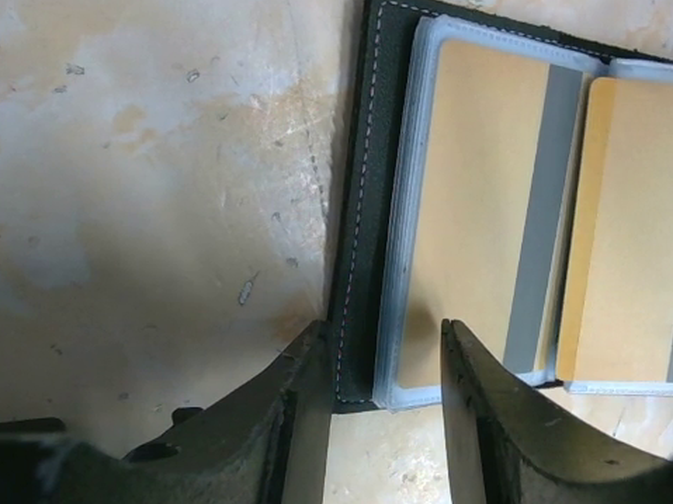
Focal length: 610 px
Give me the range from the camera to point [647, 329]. 169 mm.
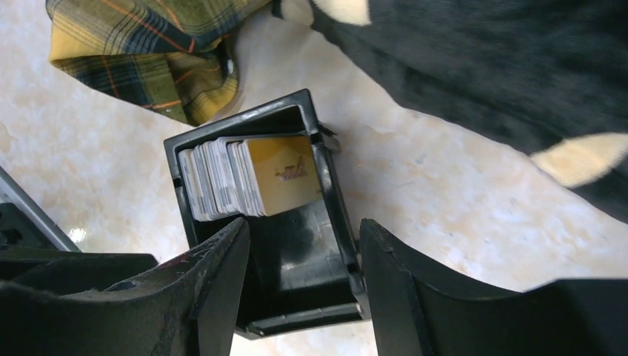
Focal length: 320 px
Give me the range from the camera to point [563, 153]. 208 mm.
